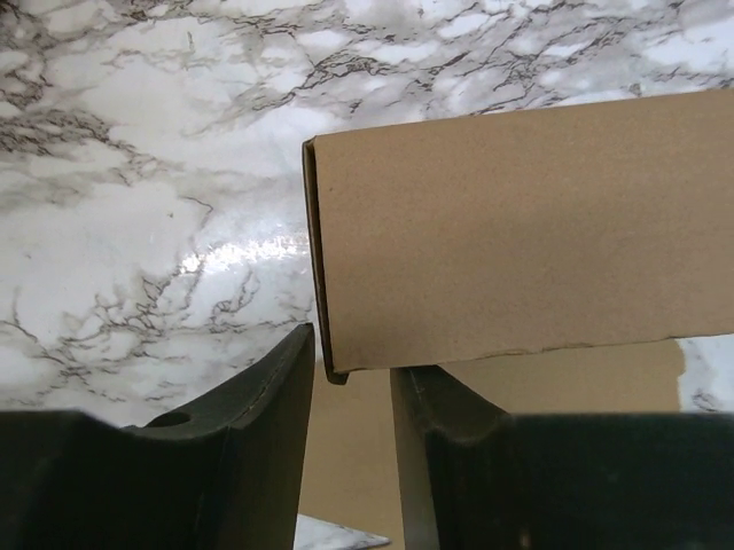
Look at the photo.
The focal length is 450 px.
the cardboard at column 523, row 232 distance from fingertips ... 2.7 inches
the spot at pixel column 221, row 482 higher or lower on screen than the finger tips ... lower
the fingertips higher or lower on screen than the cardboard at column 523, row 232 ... lower
